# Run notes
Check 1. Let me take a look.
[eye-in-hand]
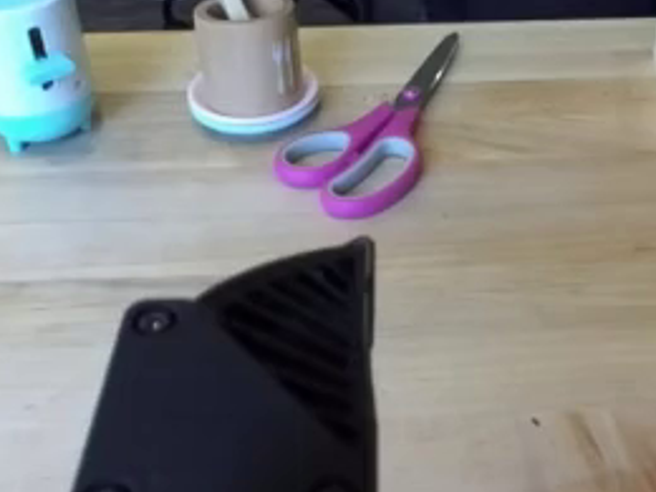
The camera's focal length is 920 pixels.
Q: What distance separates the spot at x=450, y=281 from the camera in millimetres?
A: 415 mm
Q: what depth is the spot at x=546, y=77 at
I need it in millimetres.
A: 537 mm
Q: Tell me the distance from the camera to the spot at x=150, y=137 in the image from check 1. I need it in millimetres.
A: 517 mm
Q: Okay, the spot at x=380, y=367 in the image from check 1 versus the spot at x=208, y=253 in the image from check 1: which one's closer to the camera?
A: the spot at x=380, y=367 in the image from check 1
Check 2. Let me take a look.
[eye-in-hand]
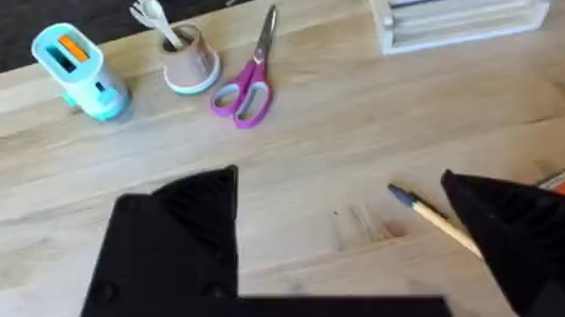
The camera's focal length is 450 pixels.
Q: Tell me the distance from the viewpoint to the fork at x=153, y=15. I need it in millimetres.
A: 530 mm
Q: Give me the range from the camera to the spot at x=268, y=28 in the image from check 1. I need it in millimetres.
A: 491 mm
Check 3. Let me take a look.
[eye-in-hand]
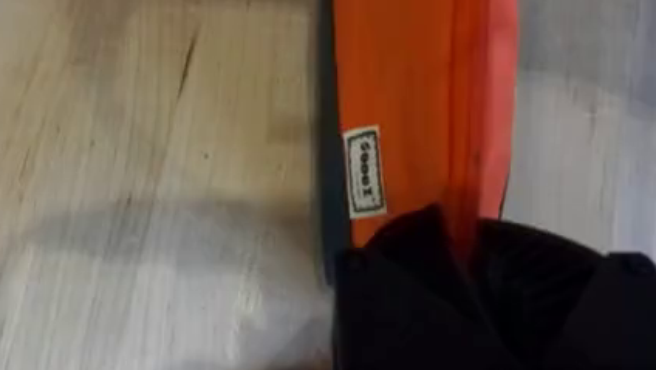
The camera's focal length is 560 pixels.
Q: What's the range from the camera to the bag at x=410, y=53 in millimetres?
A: 216 mm
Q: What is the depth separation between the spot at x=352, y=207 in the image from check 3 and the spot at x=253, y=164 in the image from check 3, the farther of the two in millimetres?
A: 37 mm
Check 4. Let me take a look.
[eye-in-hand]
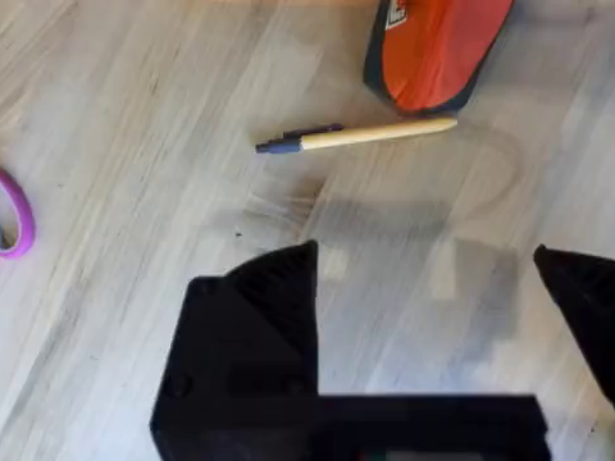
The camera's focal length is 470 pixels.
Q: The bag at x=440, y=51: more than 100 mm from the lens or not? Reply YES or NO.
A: YES
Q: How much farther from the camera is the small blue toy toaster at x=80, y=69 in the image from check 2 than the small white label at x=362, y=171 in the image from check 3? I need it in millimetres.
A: 285 mm
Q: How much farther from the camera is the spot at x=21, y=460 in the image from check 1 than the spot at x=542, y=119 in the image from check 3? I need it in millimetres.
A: 63 mm
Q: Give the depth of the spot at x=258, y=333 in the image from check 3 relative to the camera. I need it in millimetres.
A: 256 mm
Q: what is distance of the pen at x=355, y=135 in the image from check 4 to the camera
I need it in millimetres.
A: 336 mm
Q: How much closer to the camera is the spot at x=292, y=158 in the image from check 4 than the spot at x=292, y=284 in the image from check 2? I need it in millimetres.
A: 110 mm
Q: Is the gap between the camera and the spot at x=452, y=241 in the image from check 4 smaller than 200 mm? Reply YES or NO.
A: NO
